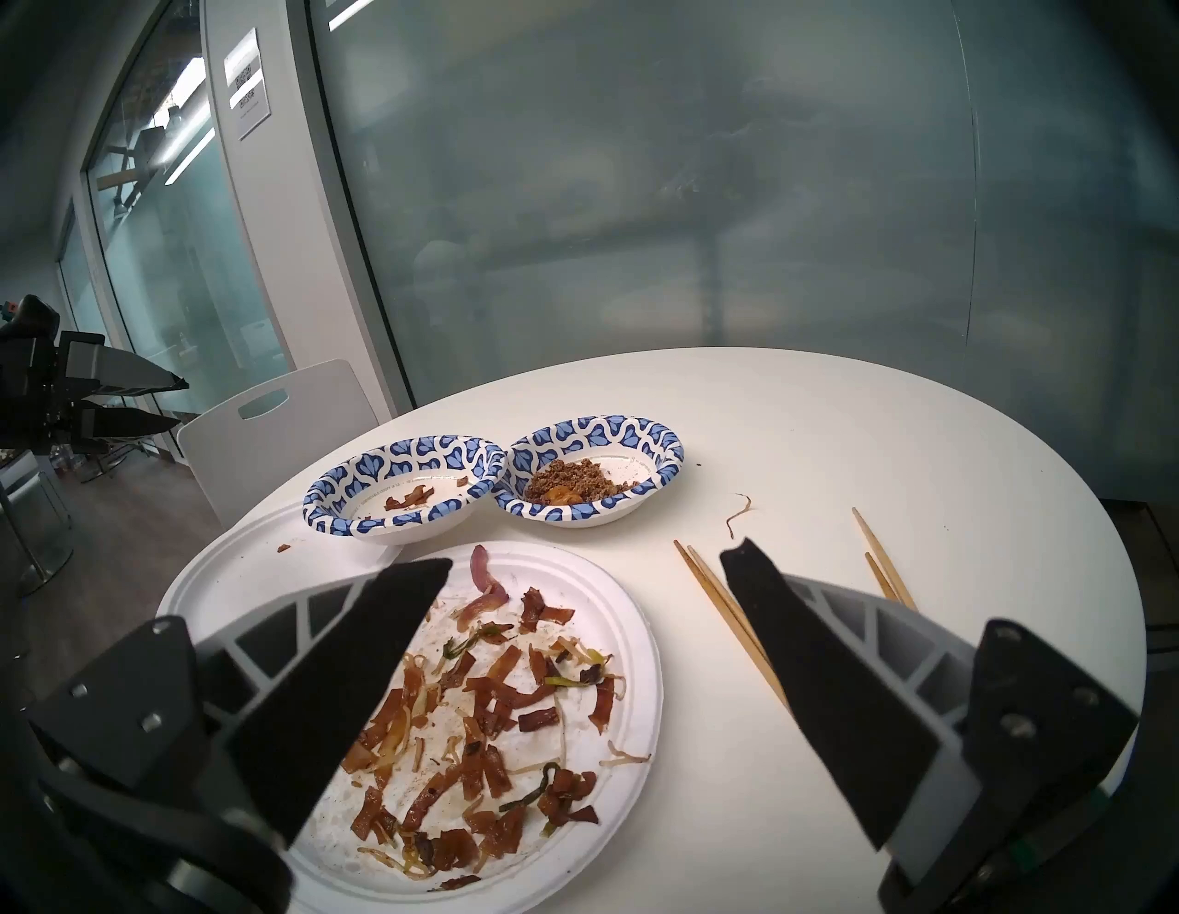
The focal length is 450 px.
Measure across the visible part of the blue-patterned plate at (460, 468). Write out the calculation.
Real size ≈ 17.6 cm
Edge pixels: (306, 521), (505, 462)
Size in pixels = √((505 - 306)² + (521 - 462)²) = 208 px
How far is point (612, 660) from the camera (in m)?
0.26
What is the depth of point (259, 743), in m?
0.05
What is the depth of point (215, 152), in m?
1.40
